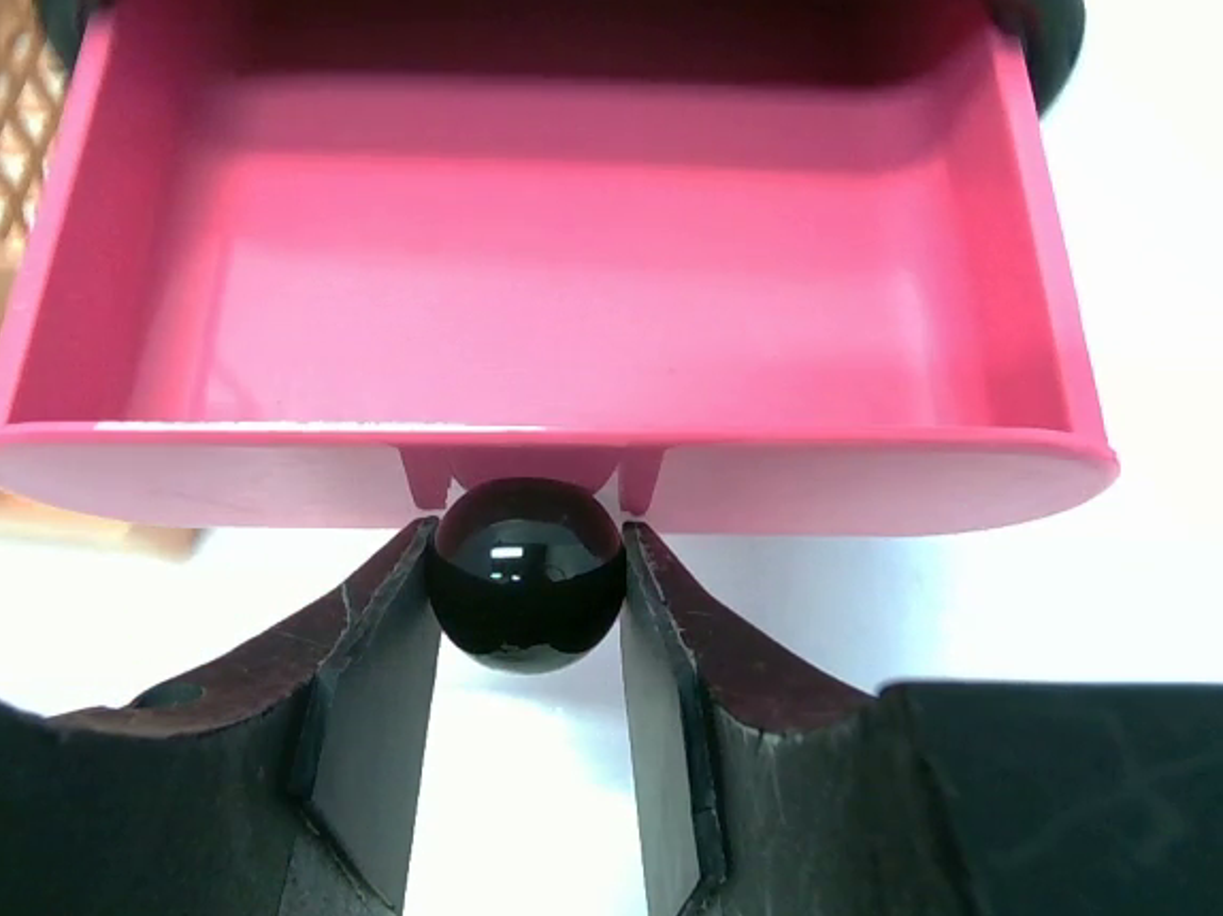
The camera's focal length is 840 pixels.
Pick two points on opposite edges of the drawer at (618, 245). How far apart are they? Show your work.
Actual size ≈ 16.8 cm
Edges: (29, 237), (1067, 252)
Size in pixels = sqrt((1067 - 29)^2 + (252 - 237)^2) = 1038 px
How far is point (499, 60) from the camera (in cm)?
18.6
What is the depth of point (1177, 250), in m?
0.321
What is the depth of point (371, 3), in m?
0.190
